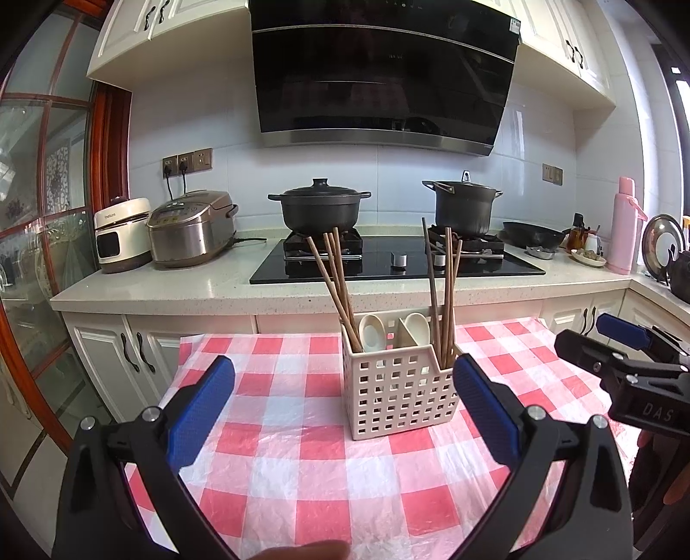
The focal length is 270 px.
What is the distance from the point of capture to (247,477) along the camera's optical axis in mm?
237

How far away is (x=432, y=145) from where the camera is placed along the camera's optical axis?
35.07 inches

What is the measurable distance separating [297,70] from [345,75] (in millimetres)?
157

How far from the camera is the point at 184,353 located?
1.631 feet

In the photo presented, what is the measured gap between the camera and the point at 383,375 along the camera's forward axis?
0.26m

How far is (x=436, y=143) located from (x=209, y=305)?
94.4 centimetres

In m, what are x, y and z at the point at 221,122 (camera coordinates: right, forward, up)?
(-0.506, 0.868, 0.663)

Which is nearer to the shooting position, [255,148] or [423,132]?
[423,132]

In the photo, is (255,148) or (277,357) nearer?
(277,357)

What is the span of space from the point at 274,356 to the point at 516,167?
4.279 feet

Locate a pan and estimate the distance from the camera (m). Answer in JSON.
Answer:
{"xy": [533, 235], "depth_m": 0.865}

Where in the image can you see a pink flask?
[623, 233]

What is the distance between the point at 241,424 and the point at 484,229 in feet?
2.65

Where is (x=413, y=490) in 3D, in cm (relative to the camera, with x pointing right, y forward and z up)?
(7.8, 22.4, -23.1)

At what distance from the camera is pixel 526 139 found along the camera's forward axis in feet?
3.12

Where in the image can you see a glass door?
(39, 224)

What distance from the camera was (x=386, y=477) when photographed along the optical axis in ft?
0.80

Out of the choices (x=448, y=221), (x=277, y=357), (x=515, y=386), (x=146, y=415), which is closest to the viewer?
(x=146, y=415)

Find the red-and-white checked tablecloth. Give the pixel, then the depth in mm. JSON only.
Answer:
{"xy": [302, 452], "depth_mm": 282}

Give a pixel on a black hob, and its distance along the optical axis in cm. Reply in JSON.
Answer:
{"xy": [397, 263], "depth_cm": 62.3}

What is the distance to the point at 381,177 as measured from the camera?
39.68 inches

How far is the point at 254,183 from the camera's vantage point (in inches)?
38.59

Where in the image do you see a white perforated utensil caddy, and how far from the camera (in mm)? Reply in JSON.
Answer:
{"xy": [399, 394], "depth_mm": 276}
